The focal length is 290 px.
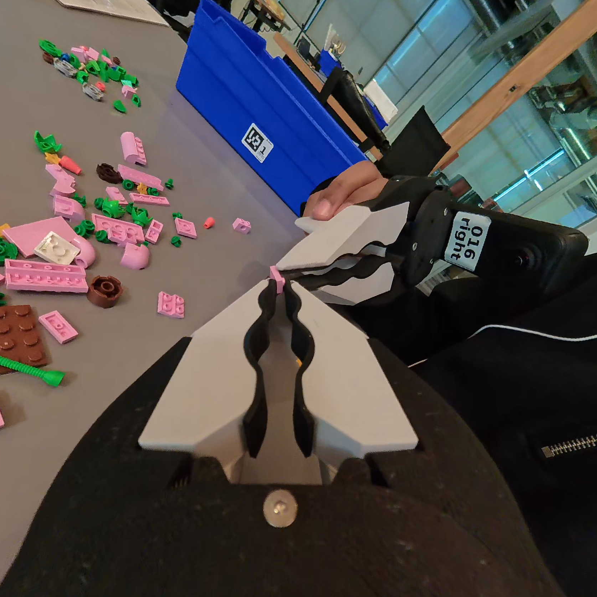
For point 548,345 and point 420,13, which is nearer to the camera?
point 548,345

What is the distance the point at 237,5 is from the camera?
4.082 m

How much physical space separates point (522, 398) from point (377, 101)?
2.633m

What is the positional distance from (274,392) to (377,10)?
726.3 cm

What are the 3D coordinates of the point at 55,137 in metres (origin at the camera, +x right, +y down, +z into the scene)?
(-0.179, -0.117, 0.208)

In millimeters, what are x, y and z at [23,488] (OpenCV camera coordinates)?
(-104, 72, 99)

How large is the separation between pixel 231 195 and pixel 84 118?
0.145 meters

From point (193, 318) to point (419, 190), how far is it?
176mm

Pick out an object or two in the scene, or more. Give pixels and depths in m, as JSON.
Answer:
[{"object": "blue bin", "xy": [257, 119], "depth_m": 0.389}, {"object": "long pink plate", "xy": [45, 276], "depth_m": 0.142}, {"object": "worktop", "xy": [86, 393], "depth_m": 0.130}]

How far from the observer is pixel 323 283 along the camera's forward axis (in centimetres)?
16.4

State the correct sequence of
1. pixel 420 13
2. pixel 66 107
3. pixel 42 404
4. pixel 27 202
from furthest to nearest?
1. pixel 420 13
2. pixel 66 107
3. pixel 27 202
4. pixel 42 404

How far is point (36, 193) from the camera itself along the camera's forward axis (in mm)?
172

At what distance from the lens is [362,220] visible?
0.167 m

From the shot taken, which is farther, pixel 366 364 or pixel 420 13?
pixel 420 13

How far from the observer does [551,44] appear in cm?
207.3

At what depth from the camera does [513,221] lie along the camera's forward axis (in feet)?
0.642

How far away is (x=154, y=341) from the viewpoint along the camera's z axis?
0.556ft

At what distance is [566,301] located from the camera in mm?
271
